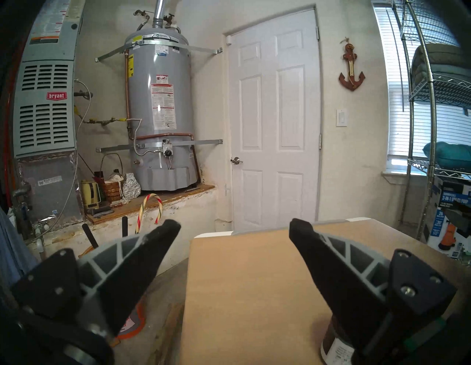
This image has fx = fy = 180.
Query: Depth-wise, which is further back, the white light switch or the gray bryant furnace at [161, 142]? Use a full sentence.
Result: In this photo, of the white light switch and the gray bryant furnace at [161, 142], the more distant one is the gray bryant furnace.
